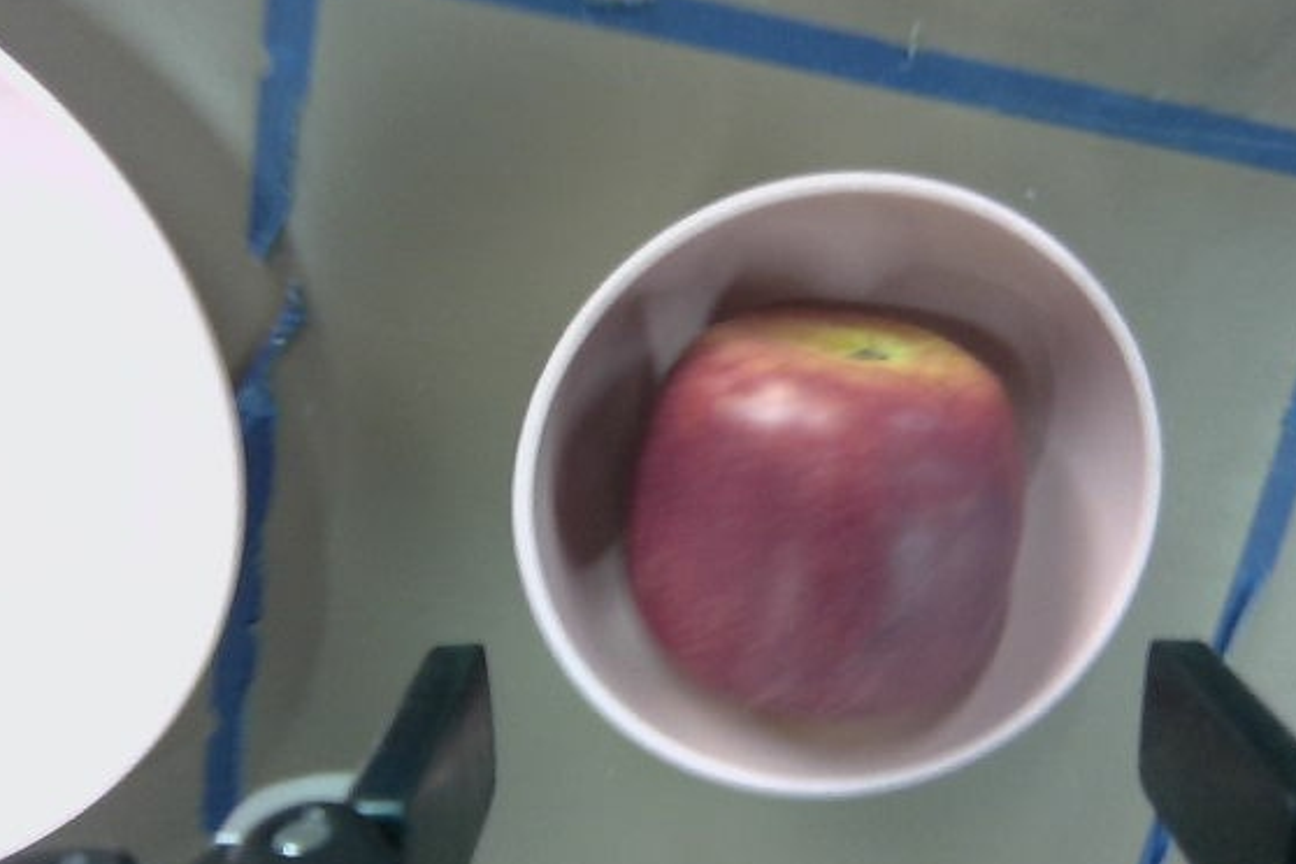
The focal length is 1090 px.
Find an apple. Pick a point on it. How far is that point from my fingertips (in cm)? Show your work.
Where the fingertips would meet: at (812, 675), depth ≈ 15.9 cm
Apple: at (825, 507), depth ≈ 18.2 cm
Forward = object depth − fingertip depth = 18.2 − 15.9 = 2.3 cm
Right of the fingertips ≈ 0.4 cm
Down from the fingertips ≈ -2.3 cm
Distance = √(forward² + right² + down²) = √(2.3² + 0.4² + (-2.3)²) = 3.3 cm
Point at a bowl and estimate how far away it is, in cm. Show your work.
Pixel: (883, 240)
Opposite edges: (514, 484), (1160, 484)
Size in the image = 1160 − 514 = 646 px
Actual size ≈ 12.6 cm
Depth = focal length × actual size ÷ size in the image = 1090 × 12.6 ÷ 646 = 21.3 cm
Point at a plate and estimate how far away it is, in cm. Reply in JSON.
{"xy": [103, 414], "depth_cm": 22.4}
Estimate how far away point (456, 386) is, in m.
0.238
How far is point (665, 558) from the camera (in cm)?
20.1
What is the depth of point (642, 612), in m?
0.212
